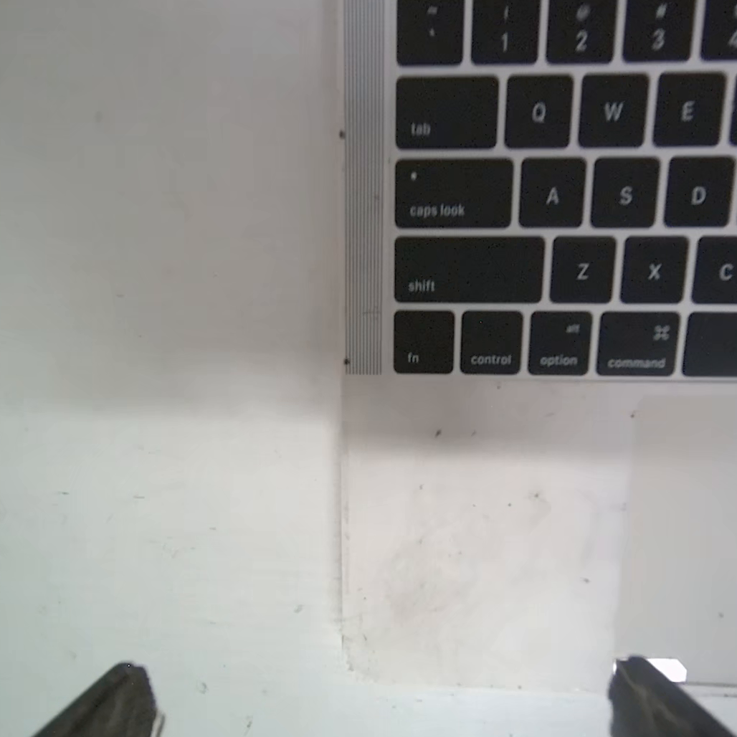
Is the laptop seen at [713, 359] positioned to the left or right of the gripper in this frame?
Right.

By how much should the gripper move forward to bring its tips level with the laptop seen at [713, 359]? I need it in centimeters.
6.2 cm.

